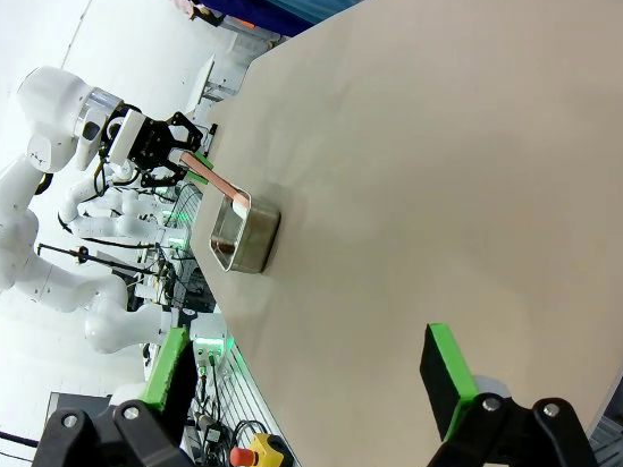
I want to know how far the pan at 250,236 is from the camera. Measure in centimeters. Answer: The pan at 250,236 sits about 60.4 cm away.
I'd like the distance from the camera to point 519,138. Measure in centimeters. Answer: It's roughly 27.6 cm from the lens.
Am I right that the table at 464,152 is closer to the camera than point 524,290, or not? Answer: Nope.
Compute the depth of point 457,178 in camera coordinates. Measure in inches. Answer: Its depth is about 12.8 in.
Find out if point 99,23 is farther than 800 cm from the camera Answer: Nope.
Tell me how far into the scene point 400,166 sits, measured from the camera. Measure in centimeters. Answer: It's roughly 40.0 cm from the lens.
